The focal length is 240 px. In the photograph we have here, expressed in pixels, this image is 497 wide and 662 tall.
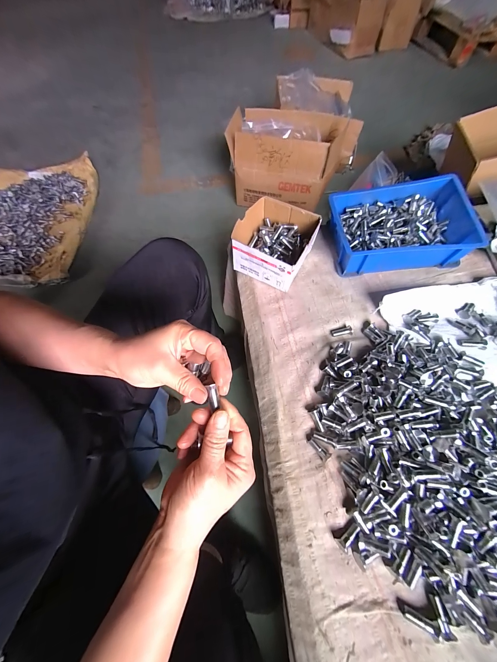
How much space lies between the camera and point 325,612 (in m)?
0.288

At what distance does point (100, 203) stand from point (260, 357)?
118.5cm

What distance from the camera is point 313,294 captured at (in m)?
0.488

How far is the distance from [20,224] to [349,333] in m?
1.403

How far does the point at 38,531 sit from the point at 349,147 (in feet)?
4.519

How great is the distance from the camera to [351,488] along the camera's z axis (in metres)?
0.328

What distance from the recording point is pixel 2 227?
1.035 m

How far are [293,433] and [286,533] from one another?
0.423ft

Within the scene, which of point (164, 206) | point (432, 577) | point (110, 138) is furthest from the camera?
point (110, 138)

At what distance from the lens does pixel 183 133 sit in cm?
141.0

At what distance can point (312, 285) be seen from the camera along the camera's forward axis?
0.498 meters

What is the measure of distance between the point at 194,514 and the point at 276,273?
1.235ft

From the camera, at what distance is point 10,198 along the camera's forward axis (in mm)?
1118

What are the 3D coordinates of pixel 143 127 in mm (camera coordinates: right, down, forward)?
(-614, -1206, 1404)

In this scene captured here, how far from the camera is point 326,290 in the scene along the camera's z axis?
490mm

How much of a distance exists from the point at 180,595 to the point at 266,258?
0.426 m

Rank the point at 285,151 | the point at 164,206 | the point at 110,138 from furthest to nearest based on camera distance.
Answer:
the point at 110,138 → the point at 164,206 → the point at 285,151

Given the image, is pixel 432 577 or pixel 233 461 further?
pixel 432 577

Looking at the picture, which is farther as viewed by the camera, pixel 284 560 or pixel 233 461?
pixel 284 560

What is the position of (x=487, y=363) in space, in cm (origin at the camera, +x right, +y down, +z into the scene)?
(41.1, 5.5, 40.4)

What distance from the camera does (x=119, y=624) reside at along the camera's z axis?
0.181m

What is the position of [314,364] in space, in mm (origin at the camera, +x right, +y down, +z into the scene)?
(118, 58, 419)

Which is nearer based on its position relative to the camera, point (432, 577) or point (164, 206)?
point (432, 577)
